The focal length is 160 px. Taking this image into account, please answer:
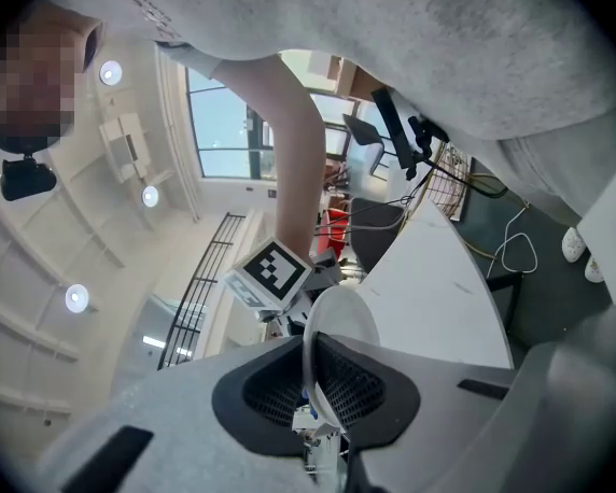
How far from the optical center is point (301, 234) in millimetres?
252

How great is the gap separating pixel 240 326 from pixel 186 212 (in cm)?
459.7

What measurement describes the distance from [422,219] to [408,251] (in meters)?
0.102

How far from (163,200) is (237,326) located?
16.646 feet

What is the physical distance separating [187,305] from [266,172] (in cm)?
430.7

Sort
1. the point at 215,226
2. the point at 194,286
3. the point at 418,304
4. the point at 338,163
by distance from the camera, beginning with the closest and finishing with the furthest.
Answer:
the point at 418,304
the point at 194,286
the point at 338,163
the point at 215,226

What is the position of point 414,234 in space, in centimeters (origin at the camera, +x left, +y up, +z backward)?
(-30.2, 3.8, -41.8)

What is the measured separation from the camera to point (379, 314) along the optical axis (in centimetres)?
54.2

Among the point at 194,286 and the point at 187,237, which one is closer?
the point at 194,286

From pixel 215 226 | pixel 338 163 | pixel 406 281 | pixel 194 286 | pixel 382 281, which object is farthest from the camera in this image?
pixel 215 226

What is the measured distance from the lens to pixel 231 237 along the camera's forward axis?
15.935 ft

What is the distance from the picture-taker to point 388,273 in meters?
0.528

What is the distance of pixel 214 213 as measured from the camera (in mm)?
5459

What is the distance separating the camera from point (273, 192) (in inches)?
190.63

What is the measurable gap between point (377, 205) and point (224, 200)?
547.1 centimetres

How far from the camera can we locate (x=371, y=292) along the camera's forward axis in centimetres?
63.0

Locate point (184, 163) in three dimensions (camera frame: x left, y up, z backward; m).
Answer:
(3.637, 2.528, -3.887)

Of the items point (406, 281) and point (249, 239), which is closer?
point (406, 281)

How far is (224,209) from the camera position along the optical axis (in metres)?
5.323

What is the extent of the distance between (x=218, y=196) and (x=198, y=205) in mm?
885

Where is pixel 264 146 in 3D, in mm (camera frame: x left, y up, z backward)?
(1207, 2803, -4117)

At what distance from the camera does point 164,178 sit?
3.571 metres
